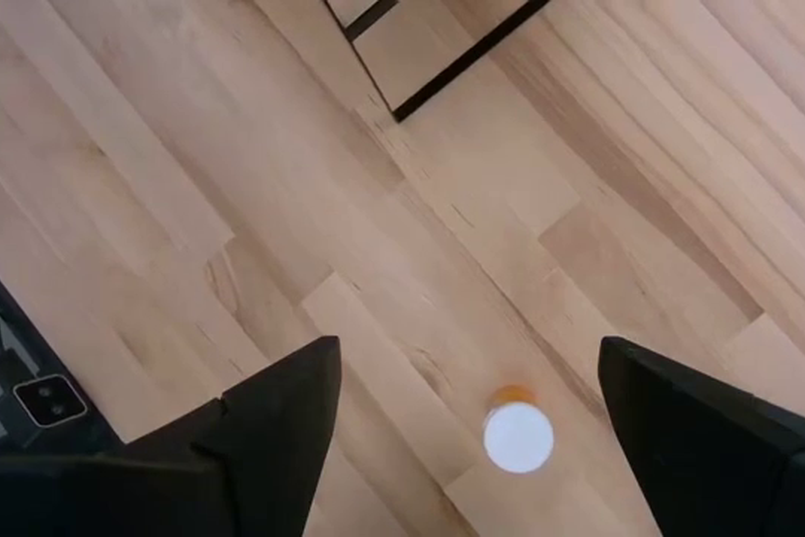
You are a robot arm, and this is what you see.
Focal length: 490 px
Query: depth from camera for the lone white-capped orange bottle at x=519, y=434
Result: I'd estimate 31.3 cm.
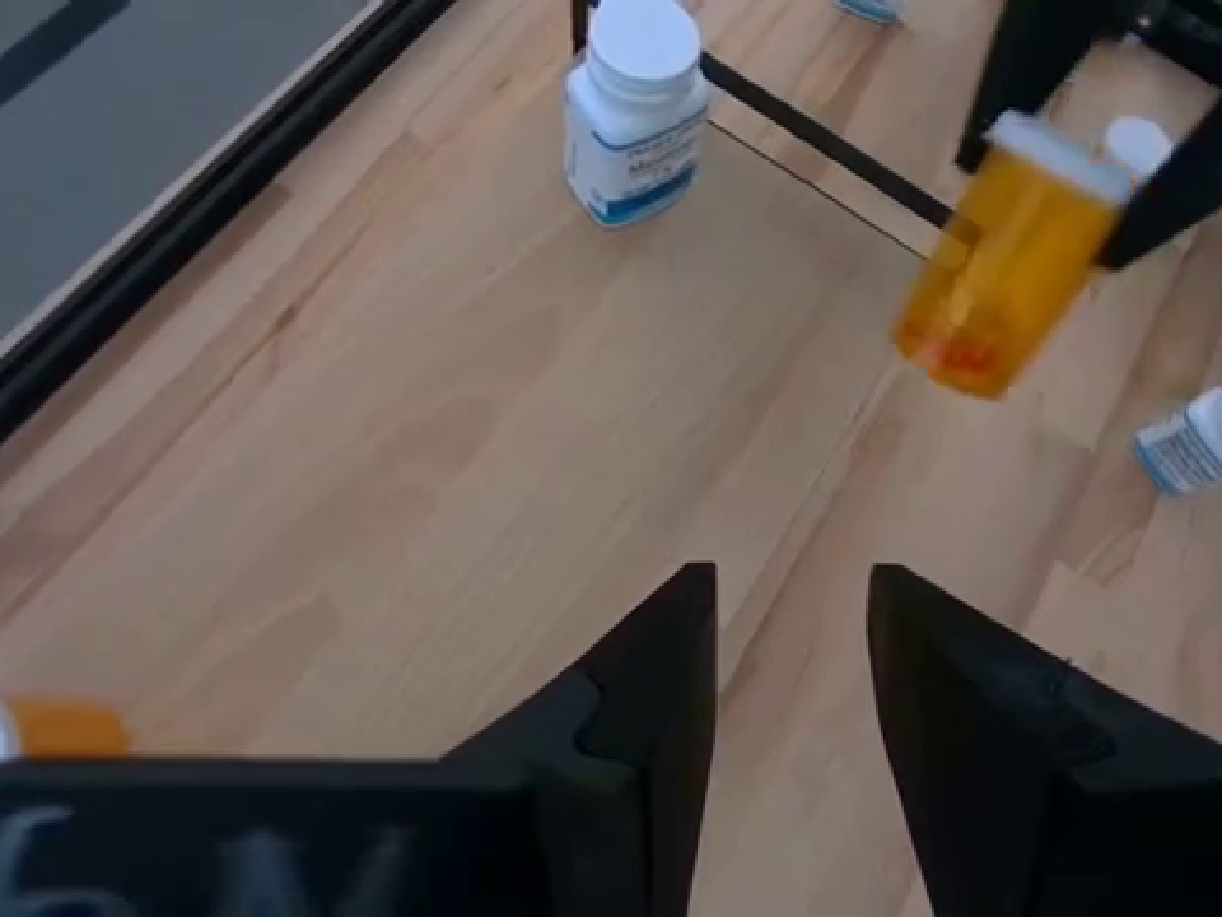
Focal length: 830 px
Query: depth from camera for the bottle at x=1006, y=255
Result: I'd estimate 20.8 cm.
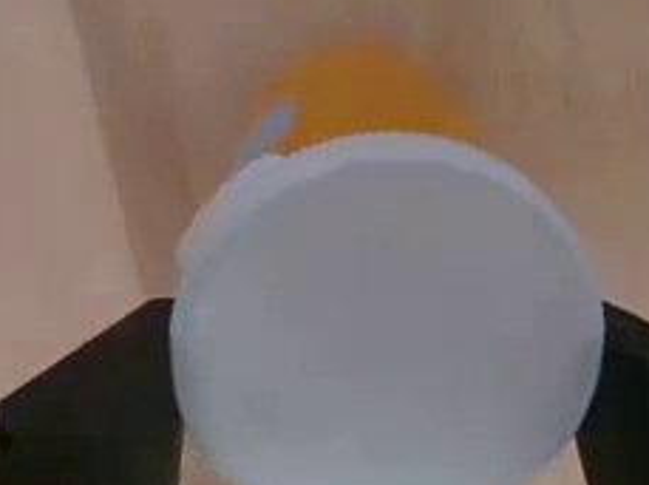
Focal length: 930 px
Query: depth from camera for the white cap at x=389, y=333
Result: I'd estimate 9.3 cm.
